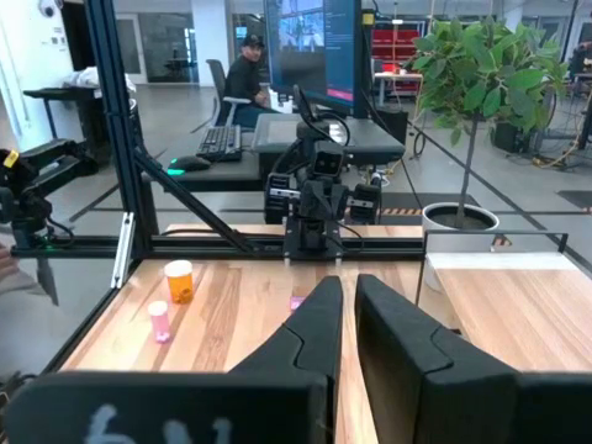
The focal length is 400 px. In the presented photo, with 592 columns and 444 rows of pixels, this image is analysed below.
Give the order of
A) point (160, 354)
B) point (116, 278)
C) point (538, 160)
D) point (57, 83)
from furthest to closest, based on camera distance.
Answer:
point (538, 160) → point (57, 83) → point (116, 278) → point (160, 354)

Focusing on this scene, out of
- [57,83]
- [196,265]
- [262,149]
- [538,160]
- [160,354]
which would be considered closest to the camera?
[160,354]

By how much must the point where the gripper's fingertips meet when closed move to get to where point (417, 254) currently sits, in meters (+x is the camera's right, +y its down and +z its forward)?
(0.243, 0.050, 0.726)

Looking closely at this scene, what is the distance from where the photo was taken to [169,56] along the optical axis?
4.844 m

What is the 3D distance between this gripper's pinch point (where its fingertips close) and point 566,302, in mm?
462

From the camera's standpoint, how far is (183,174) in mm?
1168

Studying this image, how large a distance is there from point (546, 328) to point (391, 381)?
424 mm

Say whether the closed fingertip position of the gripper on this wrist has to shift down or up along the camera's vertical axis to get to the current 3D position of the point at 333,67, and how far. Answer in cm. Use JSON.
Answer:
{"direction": "up", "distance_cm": 42.1}

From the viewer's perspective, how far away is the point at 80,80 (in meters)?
3.605

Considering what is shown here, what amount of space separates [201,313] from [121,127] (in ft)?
1.211

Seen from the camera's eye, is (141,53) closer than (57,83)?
No

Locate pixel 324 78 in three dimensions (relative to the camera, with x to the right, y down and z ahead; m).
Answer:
(0.080, -0.391, 1.082)

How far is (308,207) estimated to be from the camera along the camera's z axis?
2.107 ft

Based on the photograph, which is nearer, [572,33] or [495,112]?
[495,112]

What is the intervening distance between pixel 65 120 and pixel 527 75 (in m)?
4.057

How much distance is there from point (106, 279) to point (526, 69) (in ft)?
2.728

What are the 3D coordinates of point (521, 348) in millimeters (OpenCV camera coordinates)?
(223, 125, 384)

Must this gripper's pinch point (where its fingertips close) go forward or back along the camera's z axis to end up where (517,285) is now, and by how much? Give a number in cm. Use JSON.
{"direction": "forward", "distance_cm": 37.4}

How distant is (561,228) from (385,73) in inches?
111.38

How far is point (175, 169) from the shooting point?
1184 mm

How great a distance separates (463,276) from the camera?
0.505 metres

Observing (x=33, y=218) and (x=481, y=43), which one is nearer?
(x=481, y=43)

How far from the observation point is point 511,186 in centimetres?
364.7

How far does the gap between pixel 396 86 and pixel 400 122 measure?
1960 mm

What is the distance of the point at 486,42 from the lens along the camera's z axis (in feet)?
1.755

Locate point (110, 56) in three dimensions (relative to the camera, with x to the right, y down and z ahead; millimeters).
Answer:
(-318, -285, 692)

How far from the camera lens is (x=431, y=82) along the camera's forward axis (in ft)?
1.924
